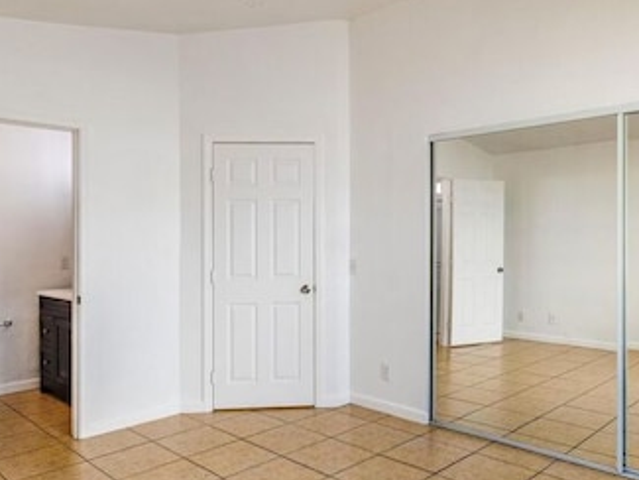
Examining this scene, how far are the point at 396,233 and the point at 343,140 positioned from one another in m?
0.86

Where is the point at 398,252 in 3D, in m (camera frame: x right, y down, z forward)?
(0.57, 0.09, 4.19)

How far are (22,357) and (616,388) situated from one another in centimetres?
466

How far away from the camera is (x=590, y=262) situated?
3366 millimetres

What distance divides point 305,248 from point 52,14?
2.29m

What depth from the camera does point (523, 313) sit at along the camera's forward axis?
3760 millimetres

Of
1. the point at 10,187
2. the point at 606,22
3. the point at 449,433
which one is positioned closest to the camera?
the point at 606,22

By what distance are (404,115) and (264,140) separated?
1064 mm

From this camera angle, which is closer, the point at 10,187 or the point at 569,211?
the point at 569,211

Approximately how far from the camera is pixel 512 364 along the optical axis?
390 cm

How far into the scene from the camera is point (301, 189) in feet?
14.6

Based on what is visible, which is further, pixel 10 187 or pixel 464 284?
pixel 10 187

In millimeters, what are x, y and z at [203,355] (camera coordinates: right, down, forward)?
(-860, 861, 4426)

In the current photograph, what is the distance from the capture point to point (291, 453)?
356cm

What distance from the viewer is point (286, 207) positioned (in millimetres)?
4454

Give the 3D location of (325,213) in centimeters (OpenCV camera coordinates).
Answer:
(5, -20, 446)

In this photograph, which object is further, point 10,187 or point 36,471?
point 10,187

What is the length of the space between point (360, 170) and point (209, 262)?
1.33 meters

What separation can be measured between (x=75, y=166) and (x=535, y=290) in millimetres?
3137

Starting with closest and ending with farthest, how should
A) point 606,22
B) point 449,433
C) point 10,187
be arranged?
1. point 606,22
2. point 449,433
3. point 10,187

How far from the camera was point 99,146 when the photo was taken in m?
4.09

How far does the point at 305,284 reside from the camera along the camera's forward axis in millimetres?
4448

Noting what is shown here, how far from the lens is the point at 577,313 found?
3489 millimetres
